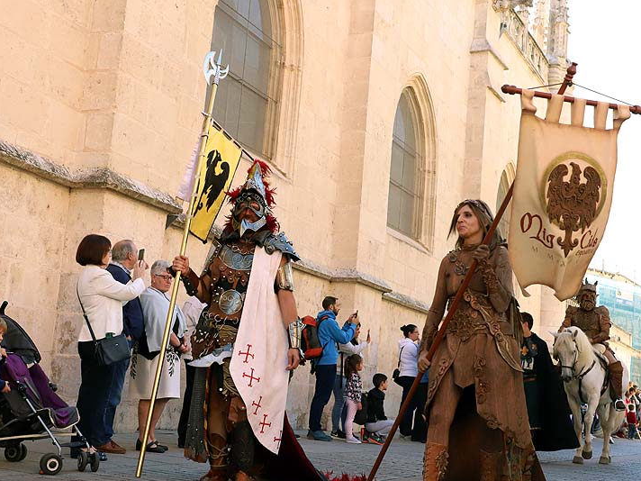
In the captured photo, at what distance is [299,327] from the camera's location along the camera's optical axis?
6.70 metres

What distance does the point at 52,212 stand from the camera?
10120 millimetres

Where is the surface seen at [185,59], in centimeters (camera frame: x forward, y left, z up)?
(1193, 165, 221)

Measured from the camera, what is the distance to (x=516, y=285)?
25347mm

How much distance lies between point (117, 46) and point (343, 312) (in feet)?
23.6

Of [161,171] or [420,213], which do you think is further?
[420,213]

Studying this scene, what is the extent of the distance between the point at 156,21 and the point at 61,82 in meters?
1.40

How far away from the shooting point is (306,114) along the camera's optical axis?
15.9 metres

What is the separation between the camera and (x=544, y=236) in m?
6.63

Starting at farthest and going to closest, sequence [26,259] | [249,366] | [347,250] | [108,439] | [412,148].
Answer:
[412,148], [347,250], [26,259], [108,439], [249,366]

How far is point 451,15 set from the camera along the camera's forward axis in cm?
2278

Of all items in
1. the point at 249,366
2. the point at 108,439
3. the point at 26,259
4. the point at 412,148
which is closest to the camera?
the point at 249,366

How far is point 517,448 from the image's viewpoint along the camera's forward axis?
6.17 metres

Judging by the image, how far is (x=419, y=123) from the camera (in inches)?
855

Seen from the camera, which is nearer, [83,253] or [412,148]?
[83,253]

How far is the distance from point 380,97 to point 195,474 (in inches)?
437

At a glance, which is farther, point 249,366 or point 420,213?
point 420,213

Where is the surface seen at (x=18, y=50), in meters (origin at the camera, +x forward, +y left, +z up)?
(9.79, 3.07, 1.93)

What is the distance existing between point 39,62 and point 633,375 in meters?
47.0

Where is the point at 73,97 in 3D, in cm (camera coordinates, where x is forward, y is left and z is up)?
(1055, 269, 156)

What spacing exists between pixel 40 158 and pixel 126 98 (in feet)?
4.26

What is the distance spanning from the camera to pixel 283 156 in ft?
50.8

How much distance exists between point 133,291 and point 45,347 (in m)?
3.12
